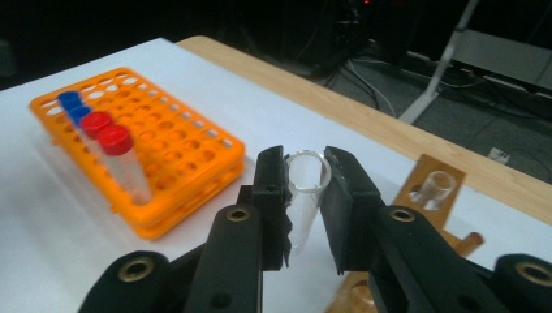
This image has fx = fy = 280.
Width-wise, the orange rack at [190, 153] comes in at 13 cm.
